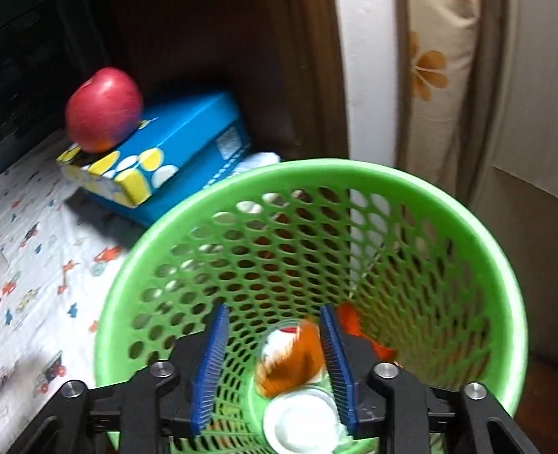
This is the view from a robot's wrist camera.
The point at (353, 295) is how far from the camera? Report lengths in centimeters. A rough figure will do. Answer: 34 cm
So which is further, the orange peel near (293, 361) or the point at (419, 237)? Answer: The orange peel near (293, 361)
Do you think the point at (444, 427) or the white lid near (303, 428) is closer to the camera? Answer: The point at (444, 427)
